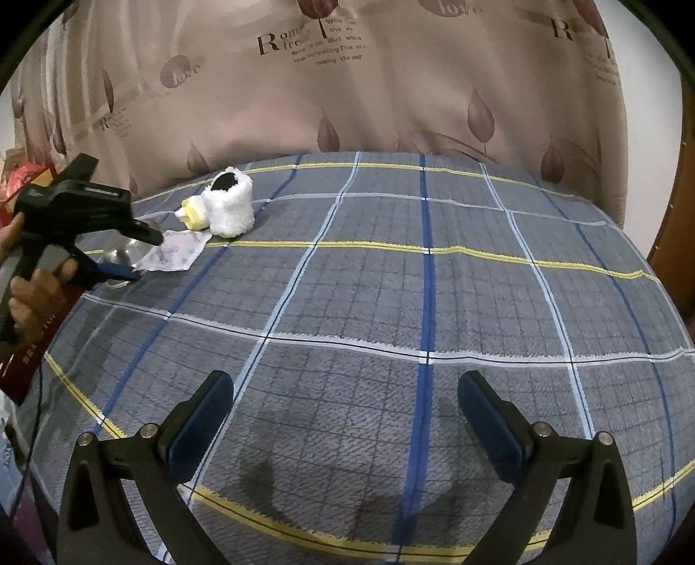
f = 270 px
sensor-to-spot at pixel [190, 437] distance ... 0.064 meters
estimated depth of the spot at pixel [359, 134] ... 0.394 meters
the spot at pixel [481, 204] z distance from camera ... 0.289 meters
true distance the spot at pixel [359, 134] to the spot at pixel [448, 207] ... 0.225 meters
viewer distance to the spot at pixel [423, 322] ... 0.167 meters
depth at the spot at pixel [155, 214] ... 0.405 meters
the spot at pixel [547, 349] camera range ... 0.137 meters
